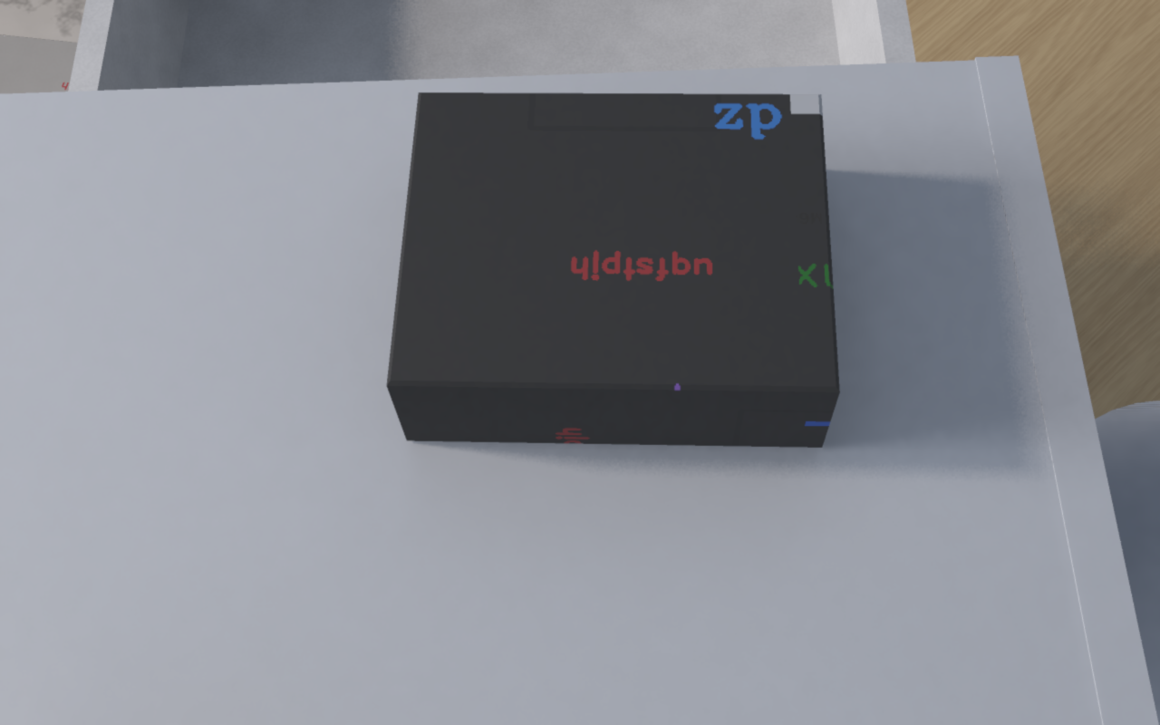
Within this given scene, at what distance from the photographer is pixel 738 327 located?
0.867 feet

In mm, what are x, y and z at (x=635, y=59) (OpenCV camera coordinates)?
(18, -98, 432)

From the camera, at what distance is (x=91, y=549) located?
278mm

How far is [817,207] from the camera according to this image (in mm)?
277

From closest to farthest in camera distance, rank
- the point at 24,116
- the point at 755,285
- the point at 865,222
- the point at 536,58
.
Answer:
the point at 755,285 → the point at 865,222 → the point at 24,116 → the point at 536,58

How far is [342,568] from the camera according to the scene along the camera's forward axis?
0.900 ft

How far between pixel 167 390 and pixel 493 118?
0.093 meters

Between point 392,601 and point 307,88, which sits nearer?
point 392,601

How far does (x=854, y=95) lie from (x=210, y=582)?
186 mm

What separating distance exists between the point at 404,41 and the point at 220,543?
21.5cm

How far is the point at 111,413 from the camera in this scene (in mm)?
292

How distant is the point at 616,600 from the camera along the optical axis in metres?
0.269

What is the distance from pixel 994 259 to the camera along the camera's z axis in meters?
0.302

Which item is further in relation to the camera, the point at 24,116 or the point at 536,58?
the point at 536,58

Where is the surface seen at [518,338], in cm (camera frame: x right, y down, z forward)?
(-1.2, -0.5, 26.5)

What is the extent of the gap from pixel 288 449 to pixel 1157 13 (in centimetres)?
65.4

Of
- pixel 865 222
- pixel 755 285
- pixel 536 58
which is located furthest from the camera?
pixel 536 58

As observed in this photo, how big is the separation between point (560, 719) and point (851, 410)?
0.090 metres

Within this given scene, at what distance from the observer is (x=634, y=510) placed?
0.912 feet

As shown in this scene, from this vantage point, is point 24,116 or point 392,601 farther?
point 24,116

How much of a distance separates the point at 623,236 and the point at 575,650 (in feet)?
0.275

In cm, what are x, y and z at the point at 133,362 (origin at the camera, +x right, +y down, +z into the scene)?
(-9.9, 0.0, 29.8)

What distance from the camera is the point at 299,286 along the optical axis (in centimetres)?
30.5
